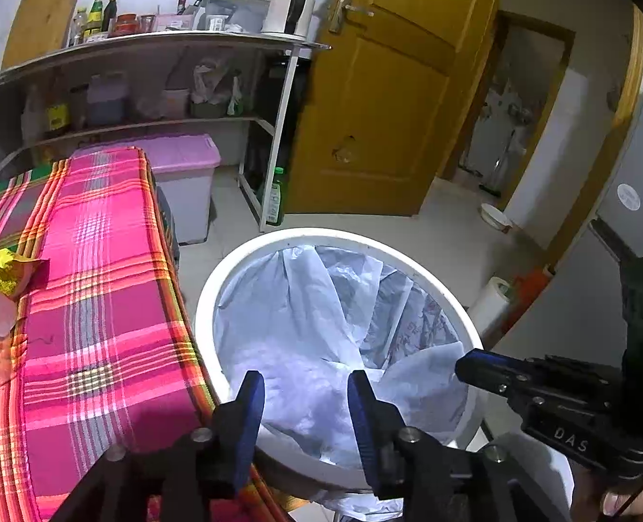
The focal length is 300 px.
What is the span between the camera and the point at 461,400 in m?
0.209

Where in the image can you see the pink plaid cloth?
(87, 273)

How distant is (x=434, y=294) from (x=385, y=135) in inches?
44.07

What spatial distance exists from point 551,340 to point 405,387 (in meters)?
0.499

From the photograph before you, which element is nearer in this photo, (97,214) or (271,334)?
(97,214)

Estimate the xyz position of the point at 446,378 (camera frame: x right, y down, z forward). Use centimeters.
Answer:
(12.1, 10.9, 24.8)

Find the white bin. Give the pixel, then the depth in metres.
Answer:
(211, 297), 0.197 metres

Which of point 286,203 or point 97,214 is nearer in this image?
point 97,214

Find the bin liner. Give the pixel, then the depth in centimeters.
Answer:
(312, 302), 32.3 centimeters

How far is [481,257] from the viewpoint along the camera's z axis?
152.3cm

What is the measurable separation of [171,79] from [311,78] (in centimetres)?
58.8

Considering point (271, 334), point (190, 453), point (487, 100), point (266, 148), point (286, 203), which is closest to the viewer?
point (190, 453)

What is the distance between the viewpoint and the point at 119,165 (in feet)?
0.935

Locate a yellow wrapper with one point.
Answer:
(0, 269)

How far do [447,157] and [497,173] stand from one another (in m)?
1.056

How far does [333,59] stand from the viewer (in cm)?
90.0

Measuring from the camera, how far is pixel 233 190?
1.356m

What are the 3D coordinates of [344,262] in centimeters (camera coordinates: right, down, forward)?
(2.5, 0.2, 31.6)

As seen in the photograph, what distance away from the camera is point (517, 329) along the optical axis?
603mm

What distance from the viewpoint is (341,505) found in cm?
15.2

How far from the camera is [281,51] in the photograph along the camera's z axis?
1.055 meters
